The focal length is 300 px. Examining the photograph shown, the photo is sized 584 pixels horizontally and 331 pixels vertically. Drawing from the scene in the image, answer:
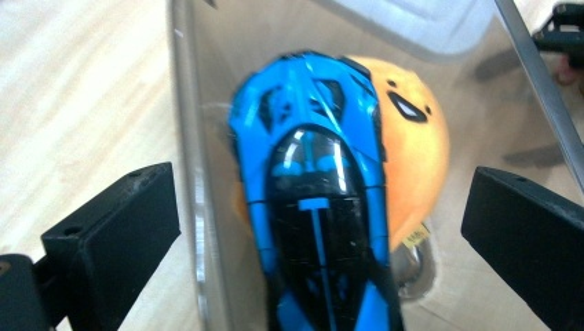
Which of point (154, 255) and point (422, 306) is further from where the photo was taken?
point (422, 306)

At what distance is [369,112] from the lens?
13.1 cm

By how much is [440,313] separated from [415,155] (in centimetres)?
13.9

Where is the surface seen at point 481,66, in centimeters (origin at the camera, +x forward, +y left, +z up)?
(27.8, -17.7, 9.3)

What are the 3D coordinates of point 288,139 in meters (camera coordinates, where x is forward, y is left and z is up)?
(0.131, 0.002, 0.011)

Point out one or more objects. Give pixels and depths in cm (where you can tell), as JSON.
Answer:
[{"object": "orange toy", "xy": [413, 151], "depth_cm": 16.8}, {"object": "container wall", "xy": [189, 138]}, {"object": "car", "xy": [310, 171], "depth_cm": 12.7}]

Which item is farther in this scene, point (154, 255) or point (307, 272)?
point (307, 272)

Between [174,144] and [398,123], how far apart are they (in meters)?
0.190

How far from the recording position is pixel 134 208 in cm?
7.1

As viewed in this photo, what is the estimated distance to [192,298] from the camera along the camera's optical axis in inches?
9.13

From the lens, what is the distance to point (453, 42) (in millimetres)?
282

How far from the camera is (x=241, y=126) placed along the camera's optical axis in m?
0.135

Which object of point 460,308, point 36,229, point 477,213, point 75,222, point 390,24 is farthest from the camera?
point 390,24

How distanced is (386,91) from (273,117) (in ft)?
0.257

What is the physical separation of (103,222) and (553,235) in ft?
0.314

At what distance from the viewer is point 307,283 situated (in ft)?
0.404

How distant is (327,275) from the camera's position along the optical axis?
0.122 meters

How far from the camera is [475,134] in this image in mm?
261
